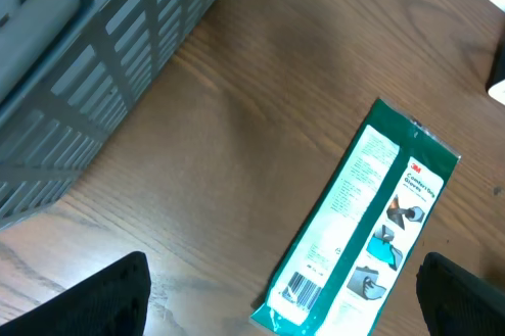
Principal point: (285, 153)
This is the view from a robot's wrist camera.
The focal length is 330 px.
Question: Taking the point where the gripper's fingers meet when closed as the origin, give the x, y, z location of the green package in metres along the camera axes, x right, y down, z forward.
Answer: 0.064, 0.097, 0.280

